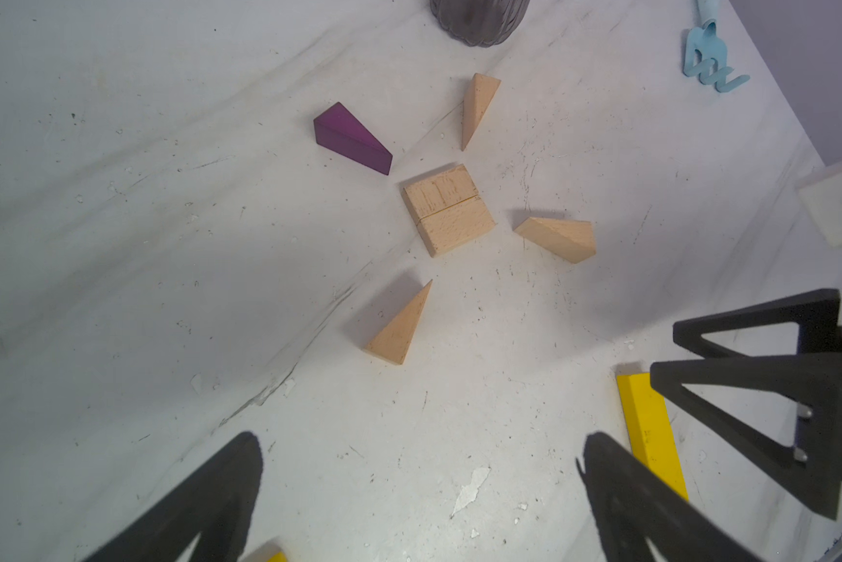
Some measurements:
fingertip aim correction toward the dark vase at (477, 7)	2.0 inches right and 6.2 inches up.
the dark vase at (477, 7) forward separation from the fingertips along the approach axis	13.4 inches.
